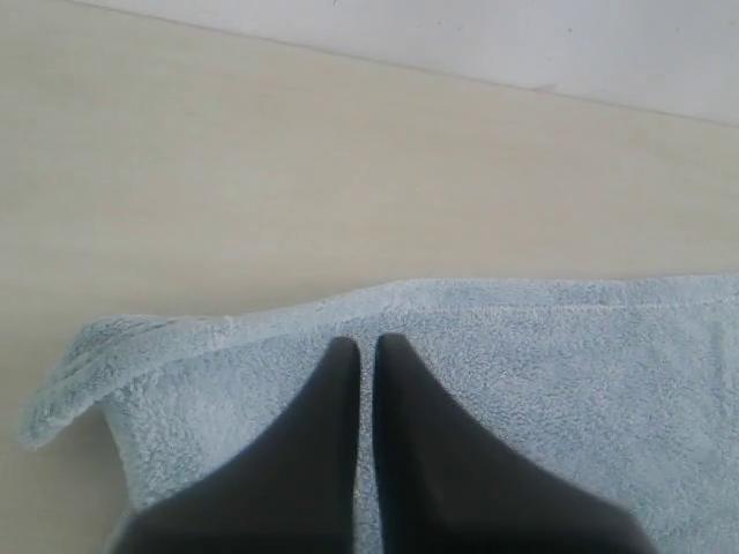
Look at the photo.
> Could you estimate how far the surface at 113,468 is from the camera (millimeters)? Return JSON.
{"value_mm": 270}
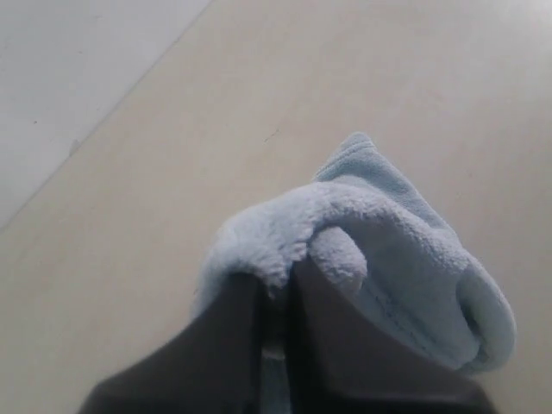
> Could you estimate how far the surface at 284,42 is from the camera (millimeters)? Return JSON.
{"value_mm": 575}
